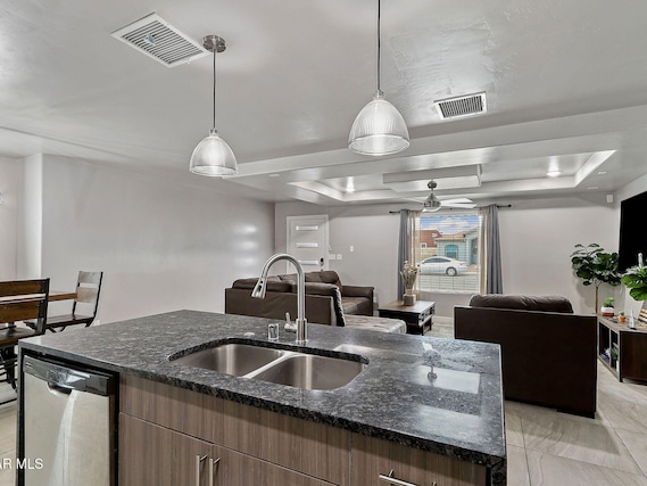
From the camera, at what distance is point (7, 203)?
4.18m

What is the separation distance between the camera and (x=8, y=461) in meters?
2.20

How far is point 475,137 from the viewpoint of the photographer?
3218 millimetres

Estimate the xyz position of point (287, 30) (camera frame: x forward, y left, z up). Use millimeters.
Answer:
(1788, 187, 1095)

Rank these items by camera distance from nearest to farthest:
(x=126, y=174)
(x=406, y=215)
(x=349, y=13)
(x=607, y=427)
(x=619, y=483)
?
(x=349, y=13), (x=619, y=483), (x=607, y=427), (x=126, y=174), (x=406, y=215)

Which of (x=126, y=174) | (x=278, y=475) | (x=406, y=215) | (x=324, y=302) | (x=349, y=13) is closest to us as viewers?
(x=278, y=475)

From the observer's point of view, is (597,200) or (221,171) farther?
(597,200)

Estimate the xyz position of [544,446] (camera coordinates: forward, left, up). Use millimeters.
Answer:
(2390, -1533, -1414)

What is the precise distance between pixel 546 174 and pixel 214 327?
17.5 feet

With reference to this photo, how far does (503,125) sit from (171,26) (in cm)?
270

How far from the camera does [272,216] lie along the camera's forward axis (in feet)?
26.8

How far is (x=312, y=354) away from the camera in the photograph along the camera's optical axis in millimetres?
1488

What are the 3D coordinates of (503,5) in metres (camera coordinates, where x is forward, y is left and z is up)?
(1.57, -0.82, 1.08)

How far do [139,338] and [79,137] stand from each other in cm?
281

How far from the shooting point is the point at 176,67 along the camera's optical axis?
7.12 feet

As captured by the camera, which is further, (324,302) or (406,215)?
(406,215)

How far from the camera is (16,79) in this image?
230 centimetres

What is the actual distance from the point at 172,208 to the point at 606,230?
277 inches

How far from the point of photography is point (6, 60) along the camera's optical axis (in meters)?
2.07

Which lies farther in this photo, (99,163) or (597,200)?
(597,200)

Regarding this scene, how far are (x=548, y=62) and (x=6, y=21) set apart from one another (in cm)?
288

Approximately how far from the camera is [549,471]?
6.91ft

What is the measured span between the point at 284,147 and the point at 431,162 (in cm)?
163
